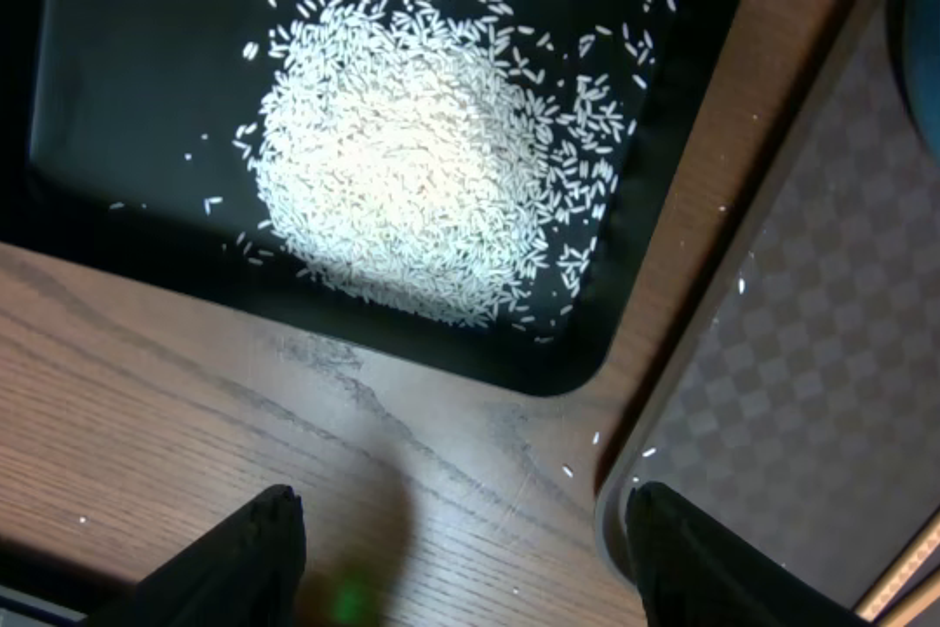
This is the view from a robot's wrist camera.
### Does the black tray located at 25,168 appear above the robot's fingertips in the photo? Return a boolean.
True.

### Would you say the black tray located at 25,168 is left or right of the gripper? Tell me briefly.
Going by the photo, left.

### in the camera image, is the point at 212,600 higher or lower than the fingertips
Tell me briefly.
The point at 212,600 is lower in the camera image.

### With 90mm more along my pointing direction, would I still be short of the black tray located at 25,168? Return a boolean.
True

